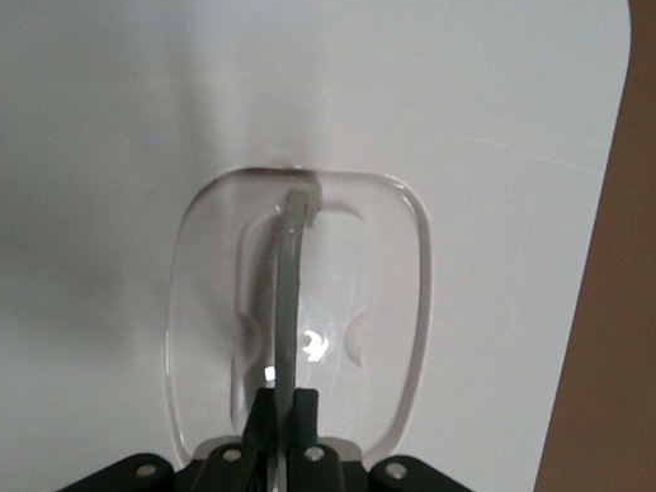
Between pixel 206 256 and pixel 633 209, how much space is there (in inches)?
14.16

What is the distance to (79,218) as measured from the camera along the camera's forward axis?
0.153 m

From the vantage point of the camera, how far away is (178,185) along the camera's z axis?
0.161 meters

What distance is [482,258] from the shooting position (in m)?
0.195

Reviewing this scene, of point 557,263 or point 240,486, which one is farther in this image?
point 557,263

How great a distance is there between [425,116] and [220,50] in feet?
0.237

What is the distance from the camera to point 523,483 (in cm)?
23.1

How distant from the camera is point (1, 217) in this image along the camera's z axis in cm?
14.7

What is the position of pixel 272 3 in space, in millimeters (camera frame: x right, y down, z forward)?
(-17, -73, 148)

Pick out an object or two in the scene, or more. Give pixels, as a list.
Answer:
- clear handle [289,283]

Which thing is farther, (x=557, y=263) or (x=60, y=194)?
(x=557, y=263)

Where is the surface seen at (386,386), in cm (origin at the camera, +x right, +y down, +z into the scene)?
(2.4, 5.9, 20.7)

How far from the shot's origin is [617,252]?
0.398 meters

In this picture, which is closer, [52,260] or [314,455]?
[314,455]

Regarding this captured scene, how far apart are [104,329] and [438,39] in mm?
149

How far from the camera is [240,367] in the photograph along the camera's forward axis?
0.184 m

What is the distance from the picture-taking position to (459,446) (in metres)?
0.216

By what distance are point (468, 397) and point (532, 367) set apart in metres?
0.031
